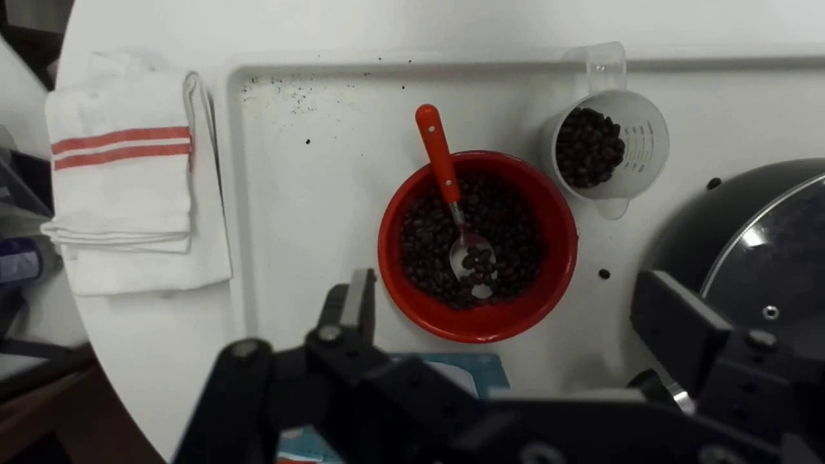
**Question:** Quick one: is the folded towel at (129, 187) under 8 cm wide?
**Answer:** No.

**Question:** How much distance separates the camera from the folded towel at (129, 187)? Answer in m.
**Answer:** 0.402 m.

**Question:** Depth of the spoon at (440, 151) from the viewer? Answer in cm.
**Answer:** 33.4 cm.

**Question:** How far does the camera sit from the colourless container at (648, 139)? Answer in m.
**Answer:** 0.353 m.

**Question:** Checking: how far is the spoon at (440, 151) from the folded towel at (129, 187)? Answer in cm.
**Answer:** 27.0 cm.

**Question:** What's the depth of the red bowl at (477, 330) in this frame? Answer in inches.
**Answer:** 15.9 in.

